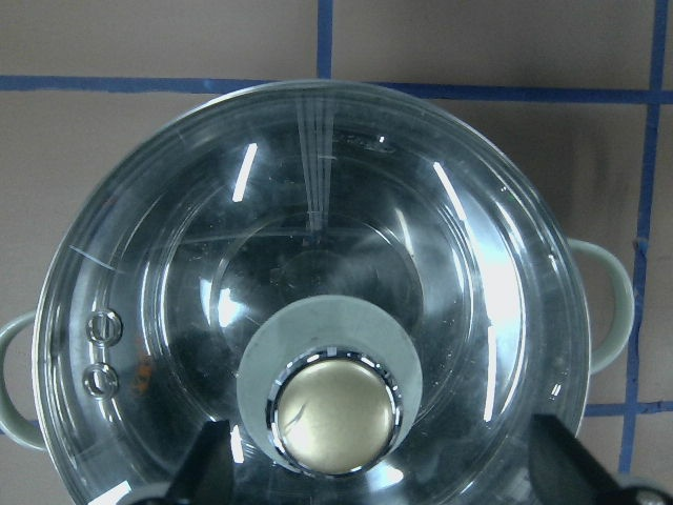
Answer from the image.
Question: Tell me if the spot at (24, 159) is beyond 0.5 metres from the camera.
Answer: No.

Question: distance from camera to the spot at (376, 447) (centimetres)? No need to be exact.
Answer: 16 centimetres.

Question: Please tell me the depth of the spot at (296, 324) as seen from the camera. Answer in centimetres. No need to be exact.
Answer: 18 centimetres.

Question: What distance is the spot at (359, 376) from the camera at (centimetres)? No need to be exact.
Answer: 16 centimetres.

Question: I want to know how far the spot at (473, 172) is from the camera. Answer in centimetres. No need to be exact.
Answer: 22 centimetres.

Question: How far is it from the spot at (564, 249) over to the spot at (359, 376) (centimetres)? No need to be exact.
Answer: 12 centimetres.

